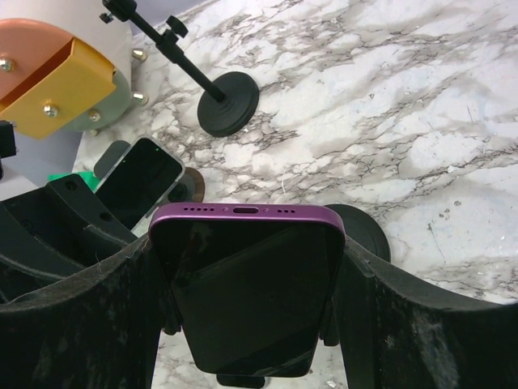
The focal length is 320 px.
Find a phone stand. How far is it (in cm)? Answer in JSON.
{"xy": [229, 101], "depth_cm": 49.1}
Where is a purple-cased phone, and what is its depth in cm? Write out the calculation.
Location: (195, 211)
Opposite edges: (153, 217), (342, 221)
Size in pixels = sqrt((342 - 153)^2 + (221 - 217)^2) = 189 px
Physical size ≈ 6.8 cm
Depth = focal length * physical size / size in pixels = 320 * 6.8 / 189 = 11.5 cm
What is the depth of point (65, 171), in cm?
74.7
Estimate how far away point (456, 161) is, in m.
0.328
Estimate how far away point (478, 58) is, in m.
0.347
